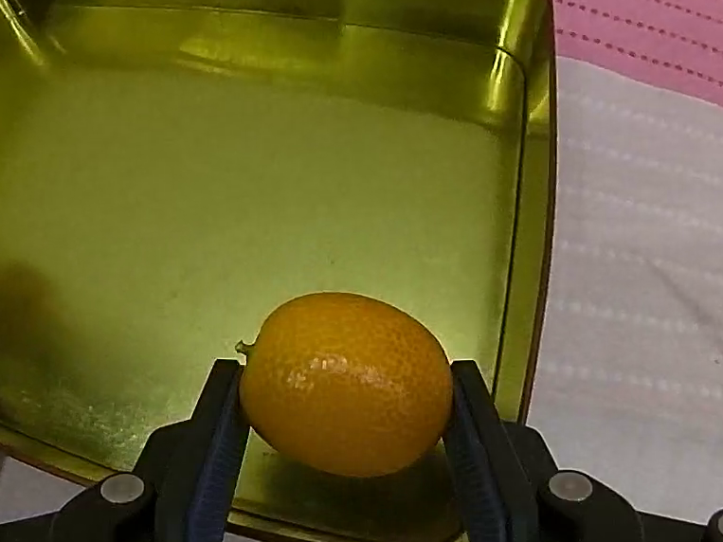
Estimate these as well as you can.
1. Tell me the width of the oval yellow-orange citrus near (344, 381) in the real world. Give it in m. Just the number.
0.040
